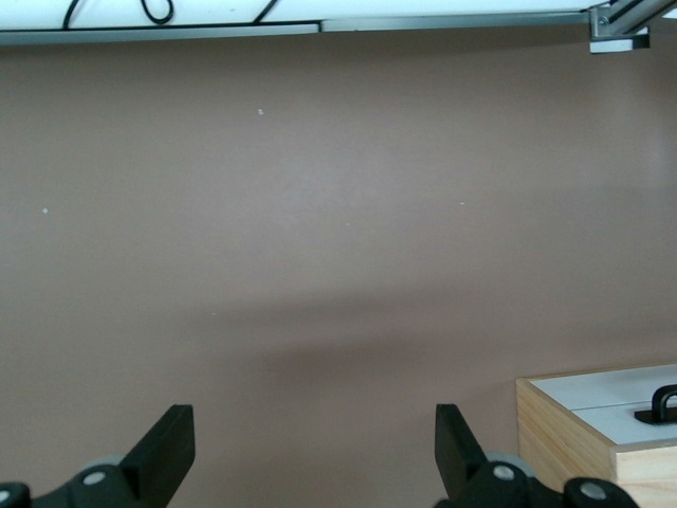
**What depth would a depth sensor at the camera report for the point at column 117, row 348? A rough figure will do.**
~555 millimeters

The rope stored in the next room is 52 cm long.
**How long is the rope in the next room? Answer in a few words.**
52 cm

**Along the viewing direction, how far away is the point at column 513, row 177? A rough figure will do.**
~568 millimeters

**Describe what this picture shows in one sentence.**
Two black gripper fingers reach over a mostly empty brown surface, with a light wooden box with a white top and a black handle at the lower right and a metal frame along the top.

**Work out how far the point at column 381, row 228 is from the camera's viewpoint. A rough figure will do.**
~563 millimeters

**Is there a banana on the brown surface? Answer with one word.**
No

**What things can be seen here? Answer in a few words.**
Brown surface, wooden box with black handle, black gripper fingers, metal frame

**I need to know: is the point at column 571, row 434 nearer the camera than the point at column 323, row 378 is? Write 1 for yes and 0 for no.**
1

